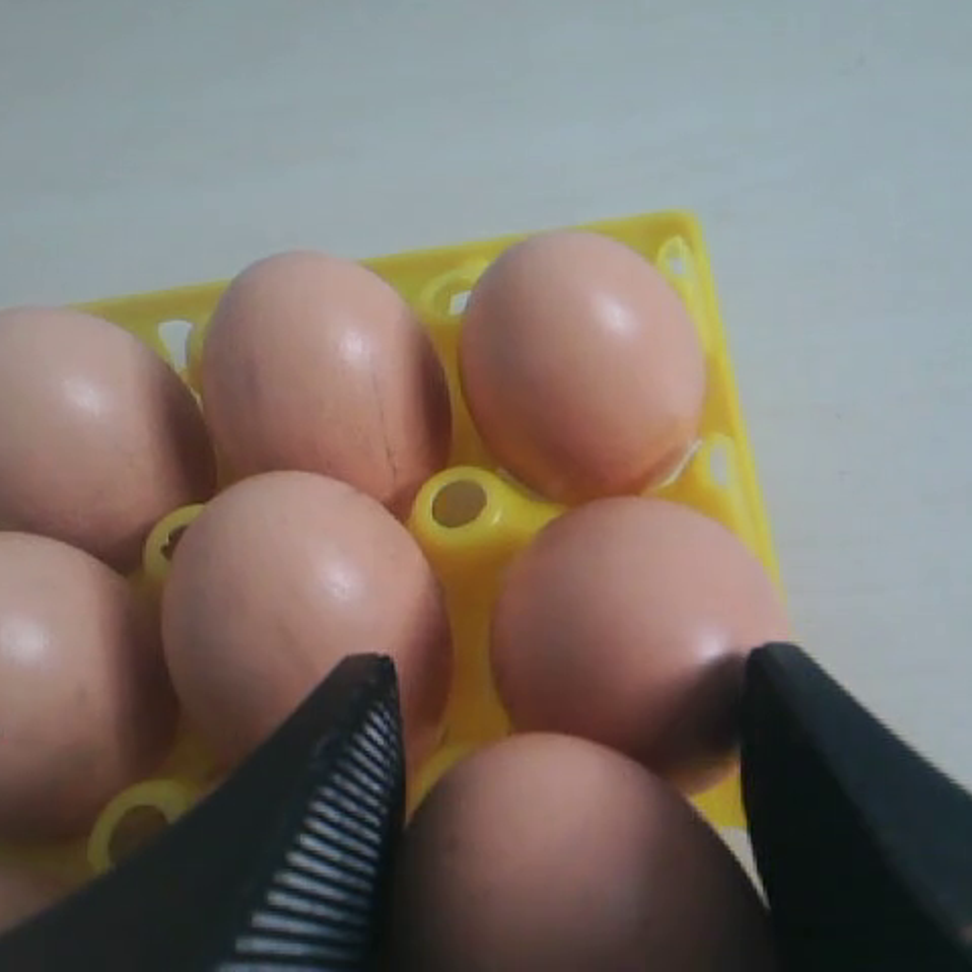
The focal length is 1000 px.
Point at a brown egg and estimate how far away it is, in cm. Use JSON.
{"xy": [548, 859], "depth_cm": 9.6}
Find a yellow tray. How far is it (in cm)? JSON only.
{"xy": [471, 520], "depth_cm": 16.8}
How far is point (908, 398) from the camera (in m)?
0.22
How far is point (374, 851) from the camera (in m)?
0.10
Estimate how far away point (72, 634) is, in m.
0.15
